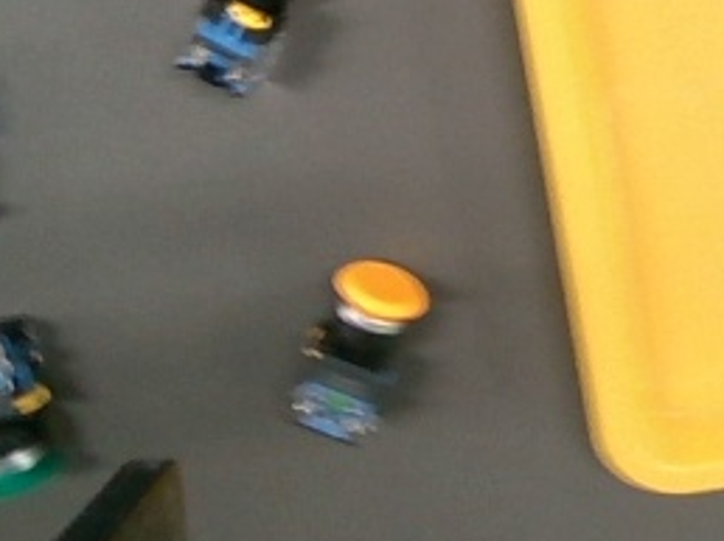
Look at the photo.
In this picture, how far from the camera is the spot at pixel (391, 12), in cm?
Approximately 46.6 cm
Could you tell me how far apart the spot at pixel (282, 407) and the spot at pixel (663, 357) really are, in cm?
Approximately 18.5 cm
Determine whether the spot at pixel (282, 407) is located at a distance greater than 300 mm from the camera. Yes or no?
Yes
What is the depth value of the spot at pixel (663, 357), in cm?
Approximately 50.5 cm
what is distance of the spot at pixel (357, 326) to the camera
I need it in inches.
Approximately 19.6 in
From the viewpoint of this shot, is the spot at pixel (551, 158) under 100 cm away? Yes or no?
Yes
